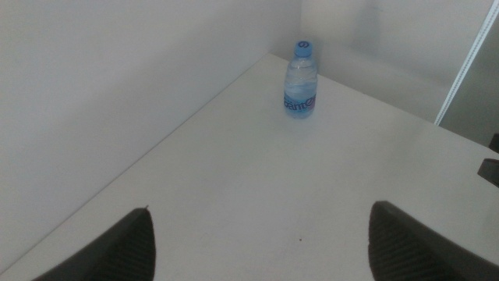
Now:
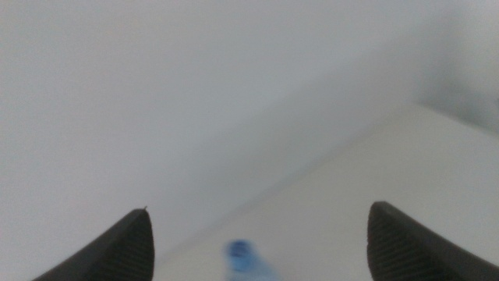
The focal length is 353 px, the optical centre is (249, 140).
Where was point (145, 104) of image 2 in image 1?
out of view
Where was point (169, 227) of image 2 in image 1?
[53, 220]
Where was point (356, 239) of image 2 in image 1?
[239, 194]
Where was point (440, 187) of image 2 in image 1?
[304, 135]
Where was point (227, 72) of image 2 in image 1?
[84, 53]
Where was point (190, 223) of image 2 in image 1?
[76, 211]
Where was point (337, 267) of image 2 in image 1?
[225, 222]
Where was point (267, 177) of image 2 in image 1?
[151, 150]
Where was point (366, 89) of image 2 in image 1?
[235, 50]
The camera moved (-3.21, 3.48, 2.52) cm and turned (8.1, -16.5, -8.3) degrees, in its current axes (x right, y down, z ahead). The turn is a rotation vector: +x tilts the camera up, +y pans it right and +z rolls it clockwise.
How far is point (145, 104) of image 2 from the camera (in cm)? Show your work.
Same point in image 1: out of view, so can't triangulate
Depth ≈ 50.0 cm
